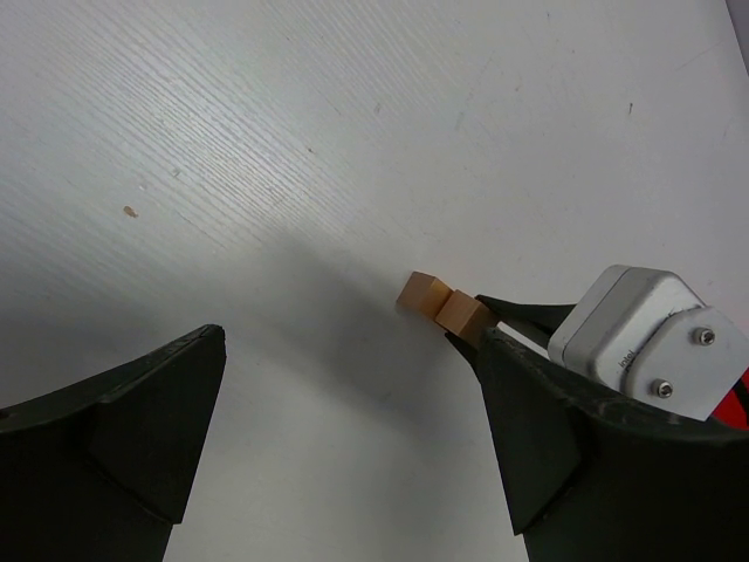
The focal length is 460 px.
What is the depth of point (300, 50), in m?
0.251
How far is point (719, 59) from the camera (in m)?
0.453
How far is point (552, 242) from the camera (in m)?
0.381
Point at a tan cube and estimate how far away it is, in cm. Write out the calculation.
Pixel: (425, 293)
Endpoints: (406, 284), (443, 305)
Apparent span = sqrt((443 - 406)**2 + (305 - 284)**2) = 43 px
True span ~ 2.9 cm
Distance from the camera = focal length * true span / apparent span = 460 * 2.9 / 43 = 31.0 cm
